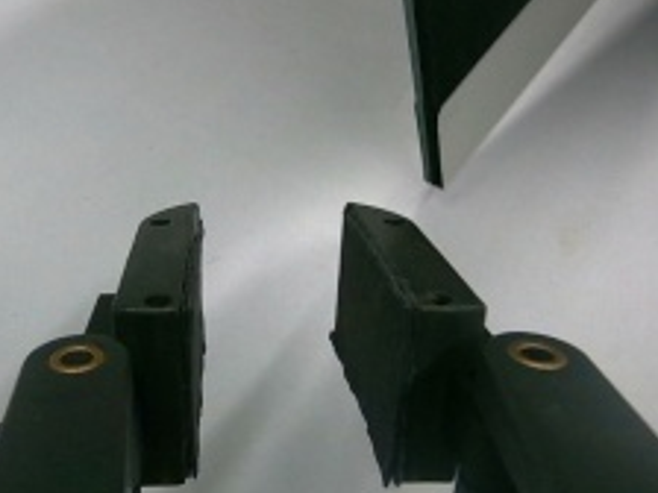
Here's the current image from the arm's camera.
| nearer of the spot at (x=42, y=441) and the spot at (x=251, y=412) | spot at (x=42, y=441) |
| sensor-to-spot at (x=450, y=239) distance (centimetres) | 16.5 |
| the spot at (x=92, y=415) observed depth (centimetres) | 6.2 |
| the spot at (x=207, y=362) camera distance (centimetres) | 13.4 |
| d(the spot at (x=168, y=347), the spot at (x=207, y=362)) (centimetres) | 5.8 |
